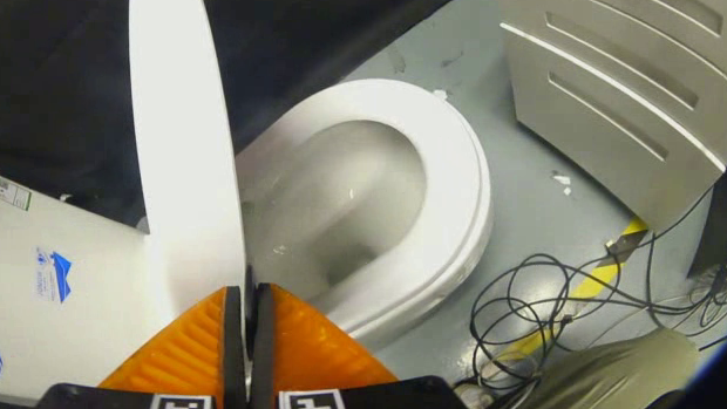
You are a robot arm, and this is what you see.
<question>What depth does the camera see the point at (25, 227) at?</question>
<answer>364 mm.</answer>
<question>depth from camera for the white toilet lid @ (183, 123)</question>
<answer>125 mm.</answer>
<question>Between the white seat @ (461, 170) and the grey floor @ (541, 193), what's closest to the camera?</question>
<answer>The white seat.</answer>
